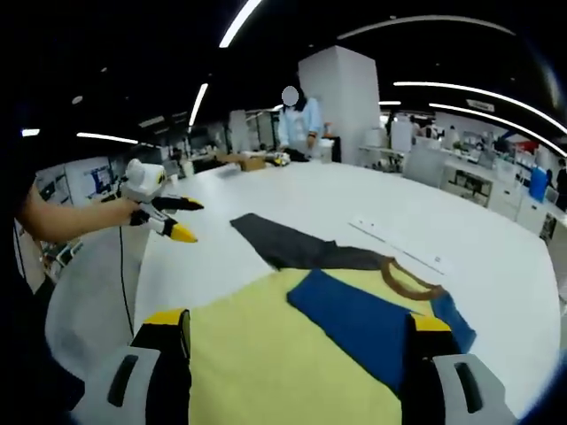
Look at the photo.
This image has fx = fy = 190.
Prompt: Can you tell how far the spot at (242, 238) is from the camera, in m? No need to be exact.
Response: around 0.47m

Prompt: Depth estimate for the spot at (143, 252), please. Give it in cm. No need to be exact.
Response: around 45cm

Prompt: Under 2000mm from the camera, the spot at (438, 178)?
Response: yep

